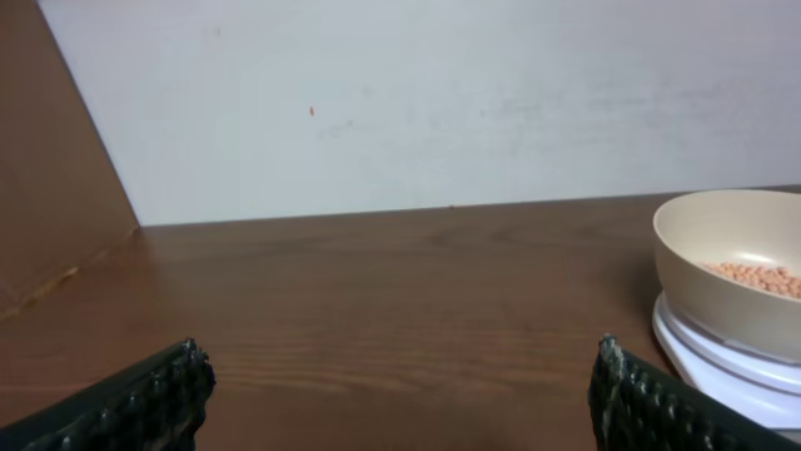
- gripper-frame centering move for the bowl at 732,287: right by 20.5 cm and down by 7.2 cm
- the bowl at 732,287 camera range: 25.0 cm
